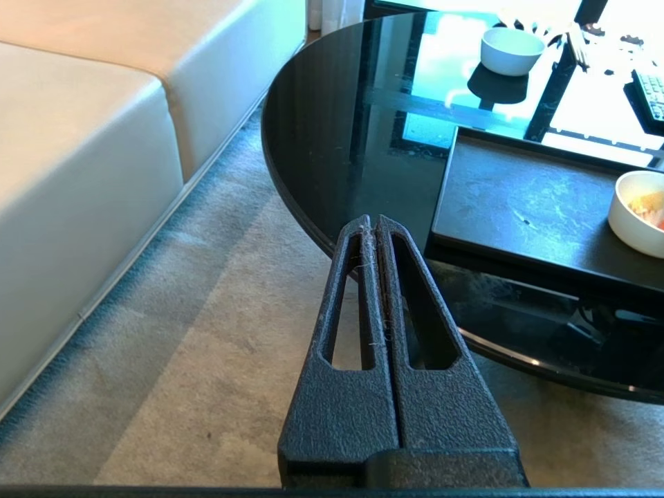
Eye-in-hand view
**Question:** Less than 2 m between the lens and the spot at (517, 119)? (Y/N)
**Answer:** Y.

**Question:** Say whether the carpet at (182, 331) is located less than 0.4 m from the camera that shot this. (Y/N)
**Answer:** N.

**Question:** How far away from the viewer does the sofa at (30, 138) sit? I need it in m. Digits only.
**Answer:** 0.651

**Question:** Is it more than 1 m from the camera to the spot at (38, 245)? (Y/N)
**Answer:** N.

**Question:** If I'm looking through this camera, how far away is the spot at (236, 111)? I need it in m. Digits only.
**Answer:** 1.180

